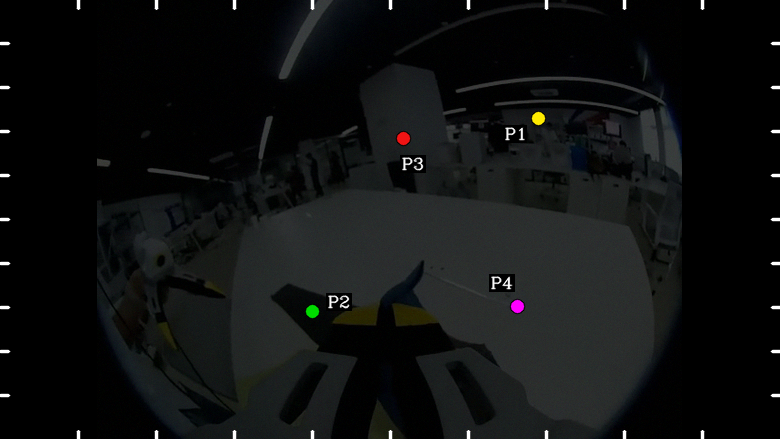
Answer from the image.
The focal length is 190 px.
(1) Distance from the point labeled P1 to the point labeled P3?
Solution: Roughly 4.91m.
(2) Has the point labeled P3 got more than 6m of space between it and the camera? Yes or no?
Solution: No.
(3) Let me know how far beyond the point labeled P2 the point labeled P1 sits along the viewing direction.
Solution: Roughly 3.53m.
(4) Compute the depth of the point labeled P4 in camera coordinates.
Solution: Roughly 0.31m.
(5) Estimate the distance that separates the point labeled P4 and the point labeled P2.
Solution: Roughly 0.48m.
